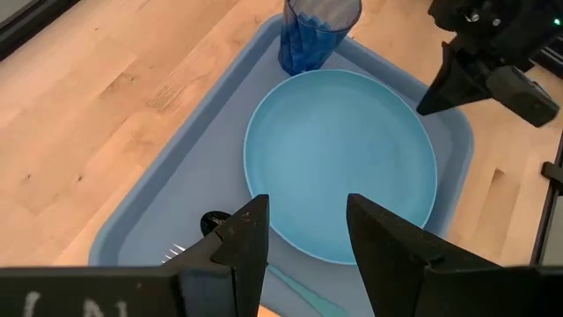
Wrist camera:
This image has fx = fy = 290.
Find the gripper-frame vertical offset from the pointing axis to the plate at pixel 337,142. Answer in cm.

5.1 cm down

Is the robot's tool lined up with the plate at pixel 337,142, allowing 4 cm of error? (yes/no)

no

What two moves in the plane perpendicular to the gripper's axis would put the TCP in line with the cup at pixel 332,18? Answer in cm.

5.1 cm to the right; 10.2 cm up

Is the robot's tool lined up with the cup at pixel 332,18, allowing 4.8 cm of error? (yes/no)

no

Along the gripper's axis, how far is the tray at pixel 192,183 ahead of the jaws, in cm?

20.9 cm

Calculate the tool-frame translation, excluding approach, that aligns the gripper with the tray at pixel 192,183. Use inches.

4.7 in to the left; 3.3 in down

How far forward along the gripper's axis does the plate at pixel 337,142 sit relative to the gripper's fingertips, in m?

0.271 m

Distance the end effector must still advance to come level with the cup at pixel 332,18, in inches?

11.8 in

